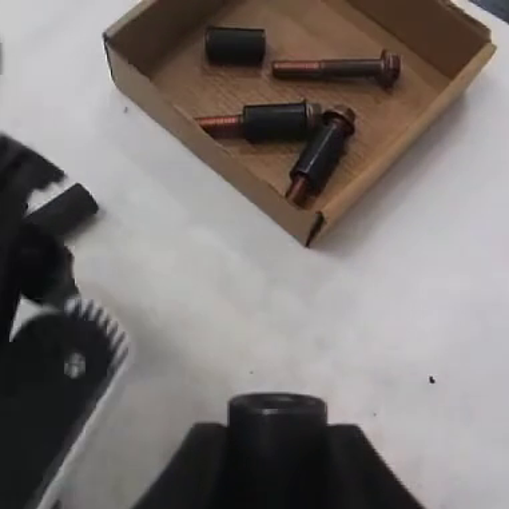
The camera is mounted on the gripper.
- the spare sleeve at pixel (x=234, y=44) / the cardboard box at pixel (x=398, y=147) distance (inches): 5
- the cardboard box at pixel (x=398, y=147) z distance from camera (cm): 33
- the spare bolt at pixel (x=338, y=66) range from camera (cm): 38
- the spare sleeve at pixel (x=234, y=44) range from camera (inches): 15
